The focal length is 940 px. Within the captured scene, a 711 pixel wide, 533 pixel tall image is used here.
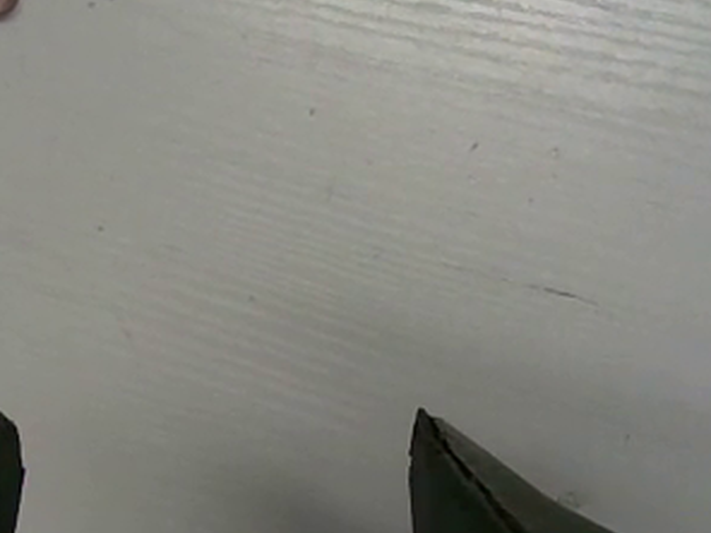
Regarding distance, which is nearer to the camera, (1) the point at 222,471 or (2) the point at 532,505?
(2) the point at 532,505

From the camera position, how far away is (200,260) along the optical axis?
0.806ft

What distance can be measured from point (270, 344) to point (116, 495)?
0.063 metres

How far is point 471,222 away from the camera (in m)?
0.236

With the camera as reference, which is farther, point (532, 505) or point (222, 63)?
point (222, 63)

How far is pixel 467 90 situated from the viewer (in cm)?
23.4

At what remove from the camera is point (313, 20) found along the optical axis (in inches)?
9.32

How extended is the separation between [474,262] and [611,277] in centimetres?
3.2

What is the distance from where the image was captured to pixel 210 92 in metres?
0.242

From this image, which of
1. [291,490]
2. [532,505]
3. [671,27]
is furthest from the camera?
[291,490]

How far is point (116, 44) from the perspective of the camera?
0.243 metres

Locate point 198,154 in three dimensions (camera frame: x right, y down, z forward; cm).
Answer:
(-4.1, -2.9, 24.3)

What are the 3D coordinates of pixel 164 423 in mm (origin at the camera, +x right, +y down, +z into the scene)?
(-52, 43, 251)

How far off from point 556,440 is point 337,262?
70mm

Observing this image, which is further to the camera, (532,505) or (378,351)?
(378,351)

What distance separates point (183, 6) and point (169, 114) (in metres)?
0.027

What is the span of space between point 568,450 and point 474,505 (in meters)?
0.136

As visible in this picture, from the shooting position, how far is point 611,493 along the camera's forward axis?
238 mm

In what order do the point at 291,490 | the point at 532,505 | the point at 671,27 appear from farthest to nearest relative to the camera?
1. the point at 291,490
2. the point at 671,27
3. the point at 532,505

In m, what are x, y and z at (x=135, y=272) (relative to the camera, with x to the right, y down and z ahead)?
(-0.059, 0.002, 0.248)

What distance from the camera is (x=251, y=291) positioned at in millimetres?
245

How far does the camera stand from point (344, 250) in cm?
24.1

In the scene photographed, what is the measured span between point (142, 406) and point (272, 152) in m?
0.077
